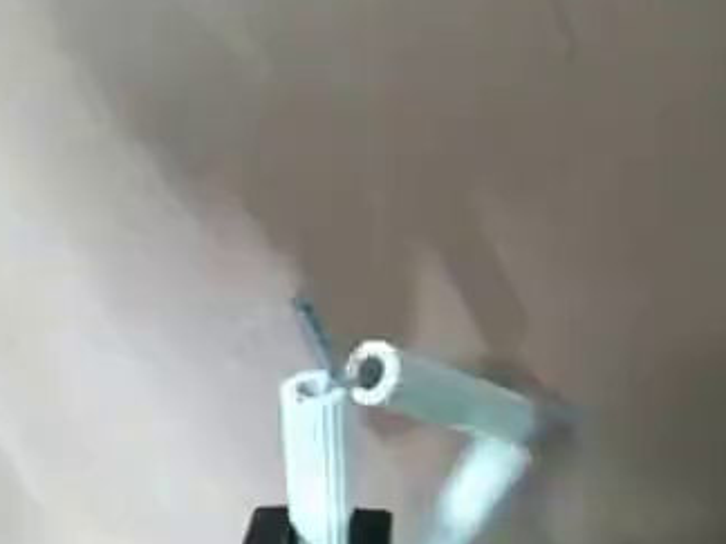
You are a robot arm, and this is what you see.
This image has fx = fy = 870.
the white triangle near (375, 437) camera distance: 20 cm
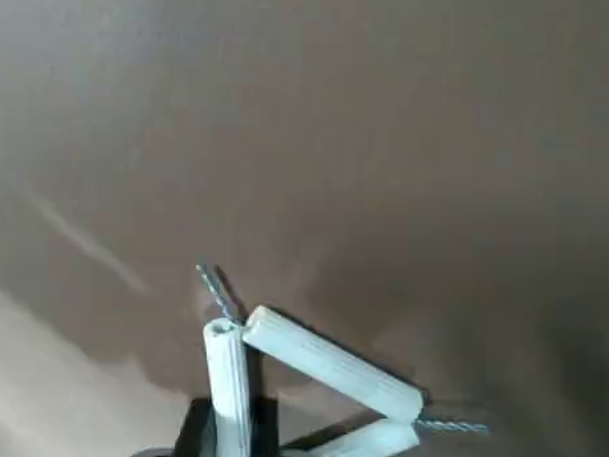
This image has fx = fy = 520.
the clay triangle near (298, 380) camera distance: 15 cm
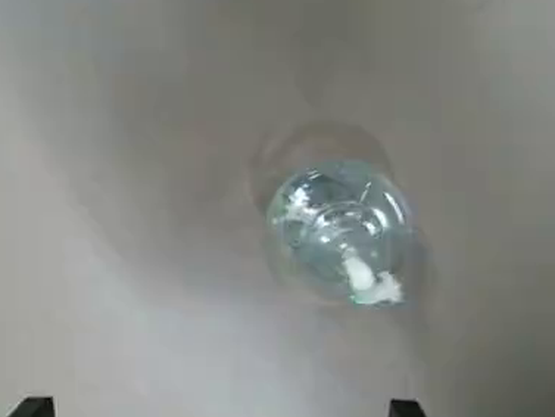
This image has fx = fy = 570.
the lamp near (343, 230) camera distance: 34 cm
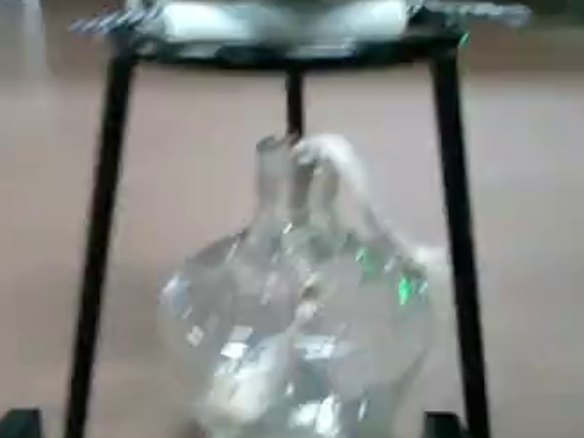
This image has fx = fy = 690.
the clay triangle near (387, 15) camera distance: 14 cm
